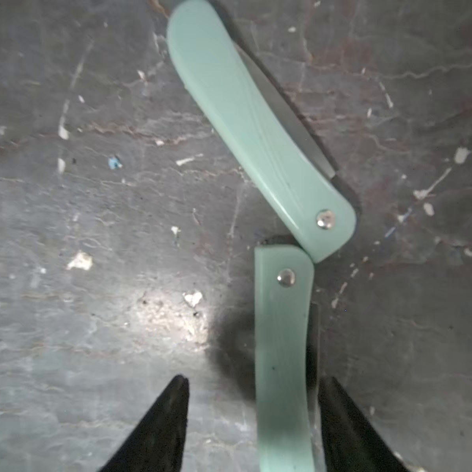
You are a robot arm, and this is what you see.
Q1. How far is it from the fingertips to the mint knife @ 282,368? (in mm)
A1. It measures 12 millimeters.

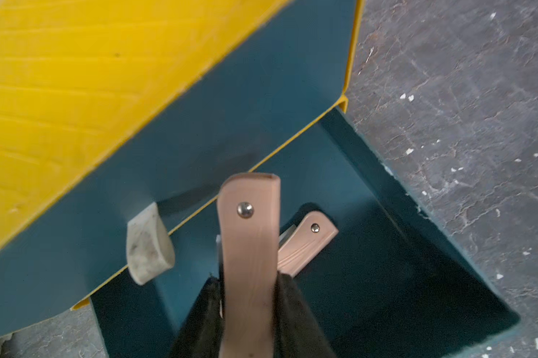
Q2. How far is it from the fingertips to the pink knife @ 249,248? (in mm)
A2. It measures 32 millimeters.

